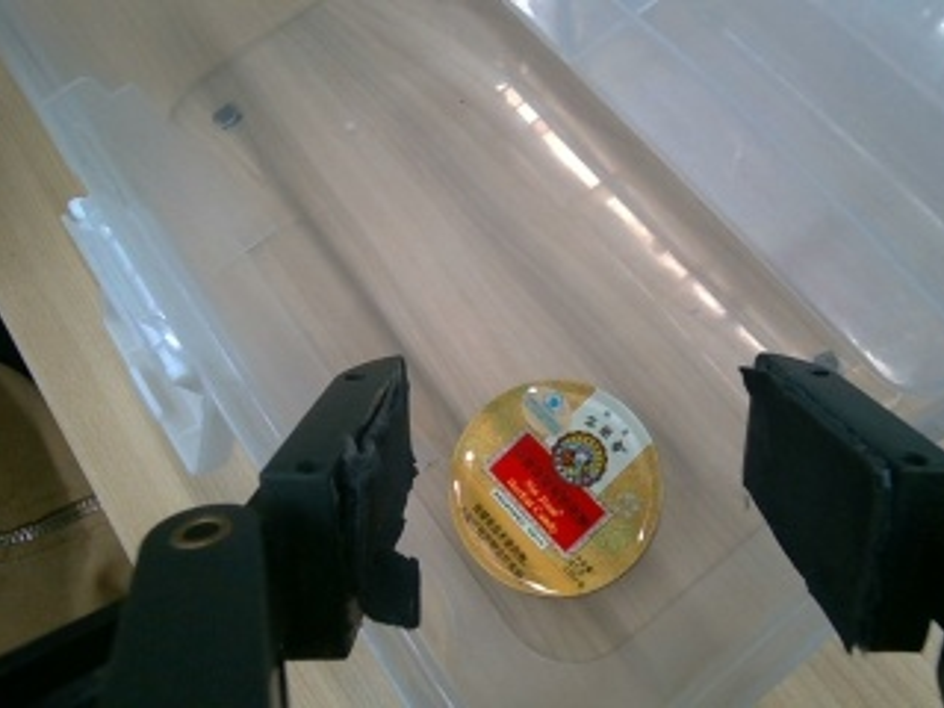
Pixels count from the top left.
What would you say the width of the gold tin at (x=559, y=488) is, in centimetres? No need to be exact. Around 7 cm across.
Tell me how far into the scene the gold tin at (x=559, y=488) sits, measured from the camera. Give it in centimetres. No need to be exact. I'd say 20 cm.
